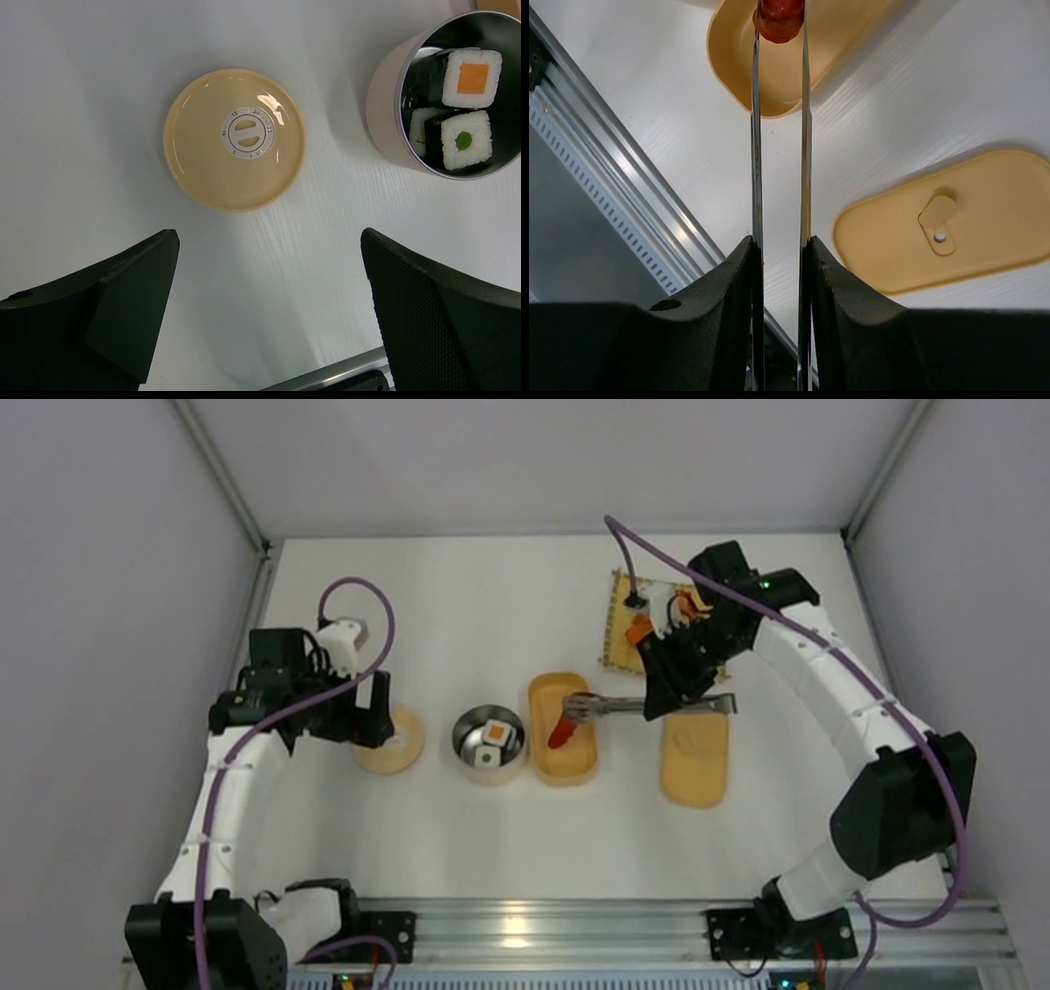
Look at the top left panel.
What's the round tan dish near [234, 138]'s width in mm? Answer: ~116mm
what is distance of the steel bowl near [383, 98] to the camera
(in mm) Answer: ~239mm
